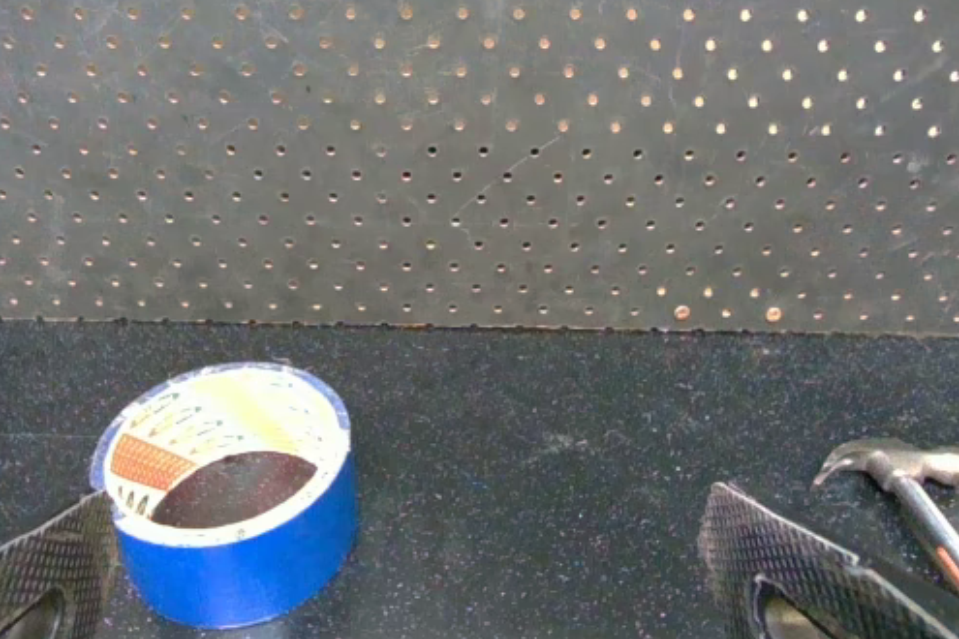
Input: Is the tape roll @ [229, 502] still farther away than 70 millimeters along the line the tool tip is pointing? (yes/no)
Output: Yes
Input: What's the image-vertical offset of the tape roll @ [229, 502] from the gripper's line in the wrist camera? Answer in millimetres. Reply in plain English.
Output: Nudge it 128 millimeters down.
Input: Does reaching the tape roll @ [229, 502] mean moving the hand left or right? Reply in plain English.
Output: From what I can see, left.
